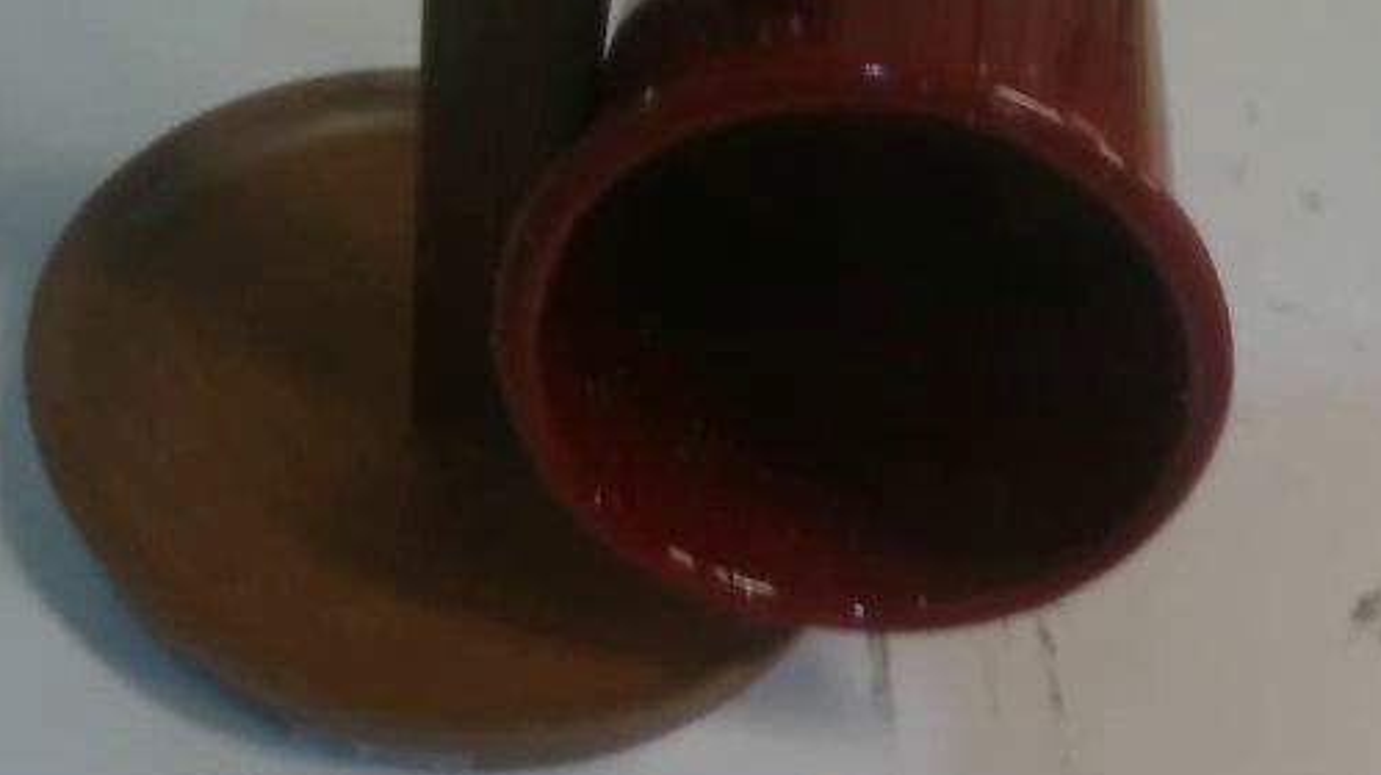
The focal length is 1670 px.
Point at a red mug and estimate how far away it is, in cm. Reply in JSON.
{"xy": [867, 341], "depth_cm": 28.7}
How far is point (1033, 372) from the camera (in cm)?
26.9
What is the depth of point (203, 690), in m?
0.272
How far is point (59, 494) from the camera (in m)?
0.267
